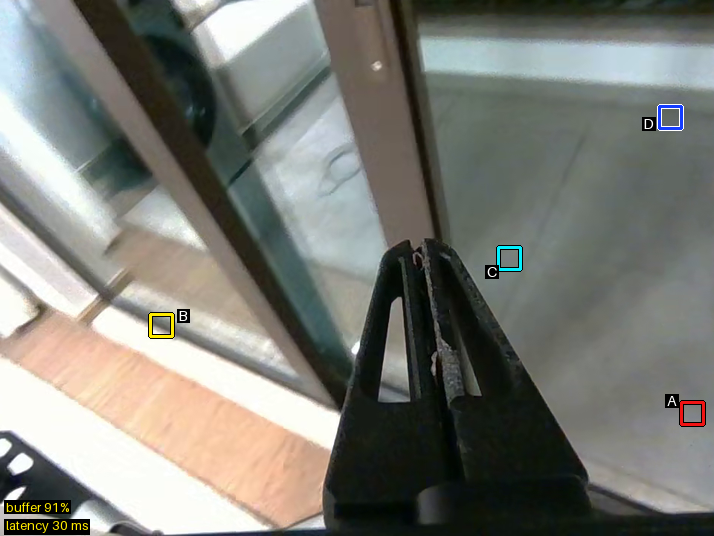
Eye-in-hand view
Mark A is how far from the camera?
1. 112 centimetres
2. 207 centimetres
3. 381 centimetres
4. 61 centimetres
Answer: 1
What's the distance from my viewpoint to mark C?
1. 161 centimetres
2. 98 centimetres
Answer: 1
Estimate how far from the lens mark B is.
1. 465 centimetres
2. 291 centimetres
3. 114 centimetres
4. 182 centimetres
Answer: 4
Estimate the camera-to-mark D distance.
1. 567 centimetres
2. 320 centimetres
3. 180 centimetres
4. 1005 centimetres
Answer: 3
